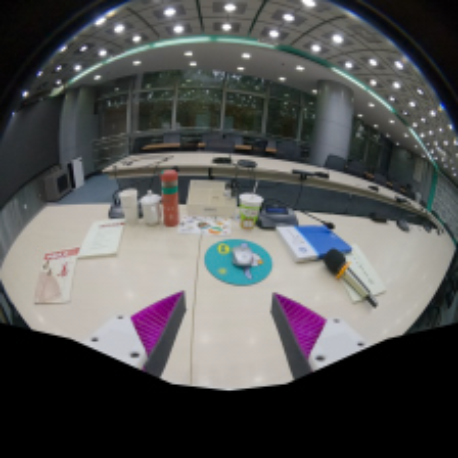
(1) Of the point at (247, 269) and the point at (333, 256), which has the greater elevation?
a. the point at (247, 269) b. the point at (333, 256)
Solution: b. the point at (333, 256)
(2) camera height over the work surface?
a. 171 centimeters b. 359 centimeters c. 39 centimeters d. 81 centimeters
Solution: c. 39 centimeters
